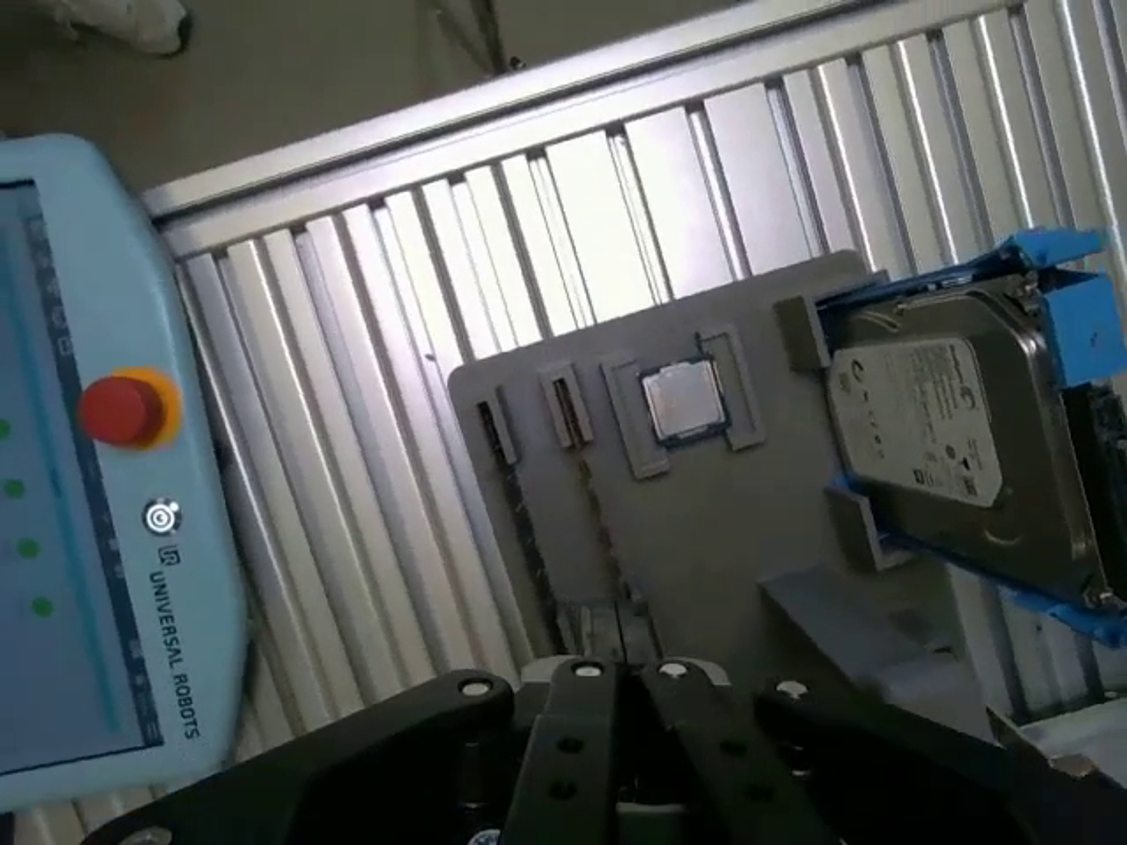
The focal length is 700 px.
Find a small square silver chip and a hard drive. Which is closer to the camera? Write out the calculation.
Small square silver chip: at (685, 402), depth ≈ 32.0 cm
Hard drive: at (951, 442), depth ≈ 23.7 cm
Comparison: 23.7 < 32.0
Closer to the camera: hard drive
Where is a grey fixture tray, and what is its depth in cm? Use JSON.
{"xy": [705, 530], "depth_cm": 33.7}
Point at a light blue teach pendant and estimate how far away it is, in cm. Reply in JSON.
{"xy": [88, 530], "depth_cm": 31.3}
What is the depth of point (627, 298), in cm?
33.4
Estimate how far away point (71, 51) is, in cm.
107.6
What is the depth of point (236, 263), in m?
0.33
